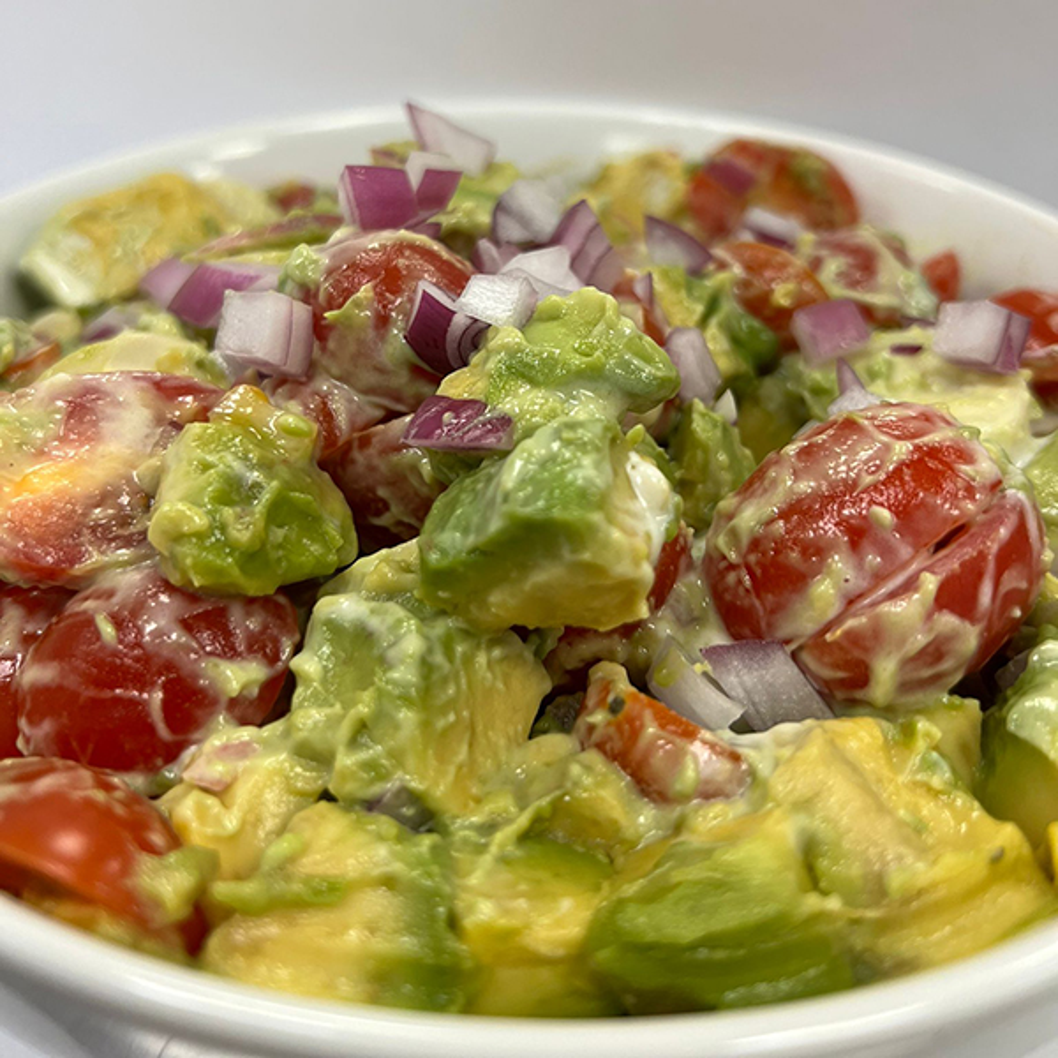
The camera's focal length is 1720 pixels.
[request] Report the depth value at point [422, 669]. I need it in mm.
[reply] 133
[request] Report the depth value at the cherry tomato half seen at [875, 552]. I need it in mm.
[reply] 142
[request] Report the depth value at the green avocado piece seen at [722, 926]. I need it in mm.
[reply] 121
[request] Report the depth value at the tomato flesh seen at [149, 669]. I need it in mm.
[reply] 139
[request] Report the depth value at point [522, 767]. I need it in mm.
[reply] 137
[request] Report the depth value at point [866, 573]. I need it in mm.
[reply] 142
